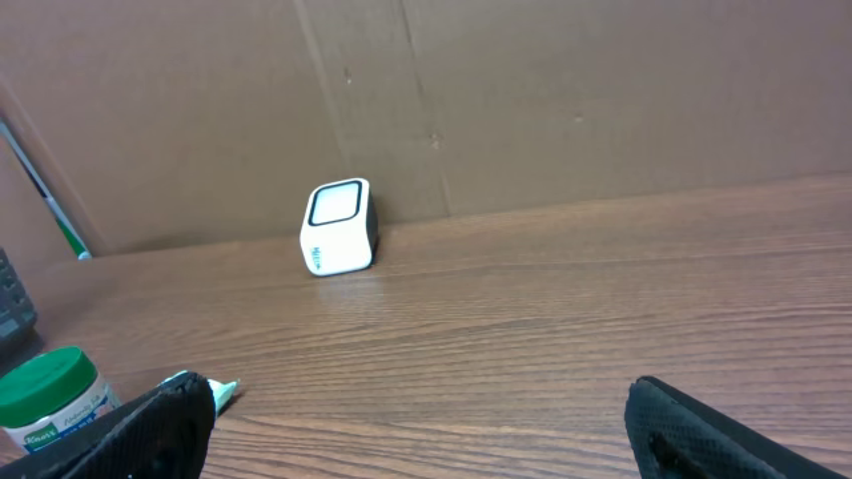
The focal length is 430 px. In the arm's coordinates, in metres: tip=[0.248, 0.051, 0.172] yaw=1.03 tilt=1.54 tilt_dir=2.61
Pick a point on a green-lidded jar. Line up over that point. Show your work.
Green-lidded jar: at (57, 397)
Where the gripper would land: below the picture
Gap right in the picture ~ -0.316 m
Gap up in the picture ~ 0.168 m
Picture right, in the arm's axes = (cos(yaw), sin(yaw)) = (cos(1.03), sin(1.03)) = (0.515, 0.857)
Picture up, in the arm's axes = (-sin(yaw), cos(yaw)) = (-0.857, 0.515)
Move = gap right * picture right + gap up * picture up = -0.316 * (0.515, 0.857) + 0.168 * (-0.857, 0.515) = (-0.307, -0.184) m
Goal = tip + move = (0.248, 0.051) + (-0.307, -0.184) = (-0.059, -0.133) m
Distance to move = sqrt((-0.307)**2 + (-0.184)**2) = 0.358 m
Already lined up (within 0.02 m)? 0.358 >= 0.02, so no
